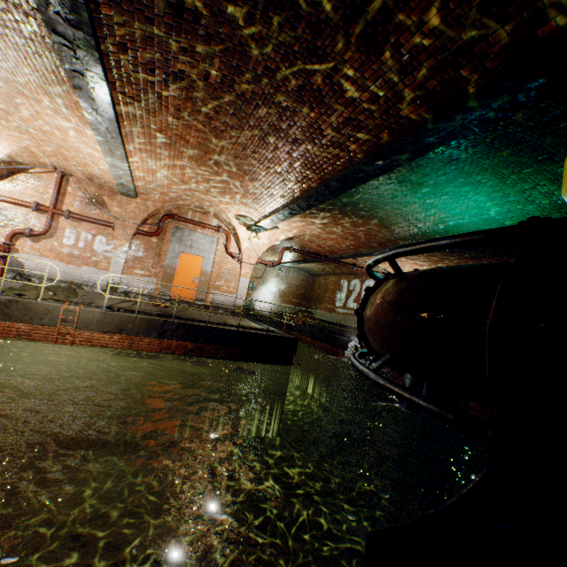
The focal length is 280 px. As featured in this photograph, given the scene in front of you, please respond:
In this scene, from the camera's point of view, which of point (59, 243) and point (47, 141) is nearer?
point (47, 141)

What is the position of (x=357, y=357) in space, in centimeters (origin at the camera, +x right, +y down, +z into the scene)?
(81, 81, 310)

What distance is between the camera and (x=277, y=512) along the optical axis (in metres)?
9.11

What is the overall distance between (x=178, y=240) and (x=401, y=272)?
11.7 meters

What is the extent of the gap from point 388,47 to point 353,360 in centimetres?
375

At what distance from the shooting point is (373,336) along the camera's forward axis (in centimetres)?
280

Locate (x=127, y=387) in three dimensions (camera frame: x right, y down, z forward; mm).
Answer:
(-5473, 3643, 9922)

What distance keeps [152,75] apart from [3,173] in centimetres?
973

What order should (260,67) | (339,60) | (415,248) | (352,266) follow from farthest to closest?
(352,266) > (260,67) > (339,60) > (415,248)

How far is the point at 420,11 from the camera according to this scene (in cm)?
301

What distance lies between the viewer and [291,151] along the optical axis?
20.3 feet

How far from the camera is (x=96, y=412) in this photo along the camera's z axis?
9562mm

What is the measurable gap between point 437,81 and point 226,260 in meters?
11.1

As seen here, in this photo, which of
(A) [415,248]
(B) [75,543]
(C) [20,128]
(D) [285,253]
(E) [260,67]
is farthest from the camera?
(D) [285,253]

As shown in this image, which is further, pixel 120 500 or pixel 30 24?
pixel 120 500

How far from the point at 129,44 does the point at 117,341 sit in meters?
8.69

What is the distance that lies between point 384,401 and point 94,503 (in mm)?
11519

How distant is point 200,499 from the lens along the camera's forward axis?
29.0 ft

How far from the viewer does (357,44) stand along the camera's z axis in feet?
11.6

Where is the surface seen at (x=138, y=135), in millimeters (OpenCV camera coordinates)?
(-3285, -3345, 6430)

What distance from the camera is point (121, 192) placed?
1042cm

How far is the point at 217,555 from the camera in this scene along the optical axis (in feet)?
23.9

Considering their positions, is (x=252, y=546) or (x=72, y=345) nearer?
(x=252, y=546)
